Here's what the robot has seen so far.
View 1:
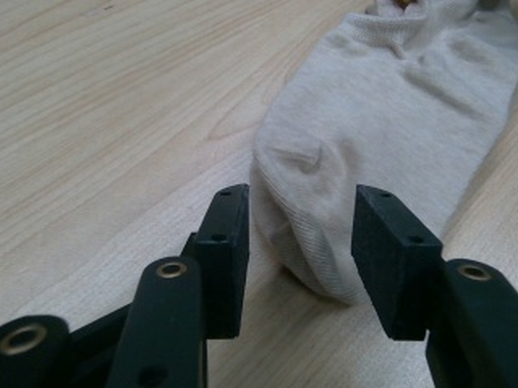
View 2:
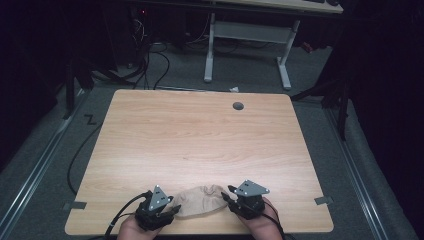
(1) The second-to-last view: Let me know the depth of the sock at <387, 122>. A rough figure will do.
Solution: About 142 millimetres
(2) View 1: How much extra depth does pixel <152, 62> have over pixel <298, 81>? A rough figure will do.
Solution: About 25 millimetres
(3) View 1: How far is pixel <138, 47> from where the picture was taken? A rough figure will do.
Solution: About 180 millimetres
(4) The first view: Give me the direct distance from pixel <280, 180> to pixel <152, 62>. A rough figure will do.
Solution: About 107 millimetres
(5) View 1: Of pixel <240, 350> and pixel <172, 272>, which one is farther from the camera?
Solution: Pixel <240, 350>
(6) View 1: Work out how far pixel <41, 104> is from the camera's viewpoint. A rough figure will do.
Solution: About 162 millimetres
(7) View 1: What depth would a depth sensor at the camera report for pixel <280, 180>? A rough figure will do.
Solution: About 110 millimetres
